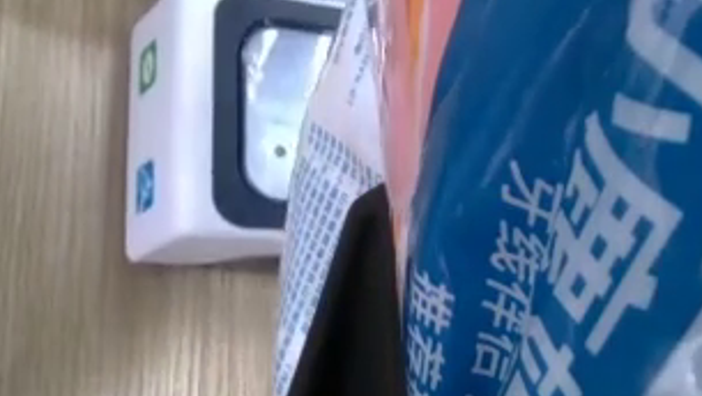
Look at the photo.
**Question:** At what distance from the camera does the scanner appear?
**Answer:** ~26.9 cm

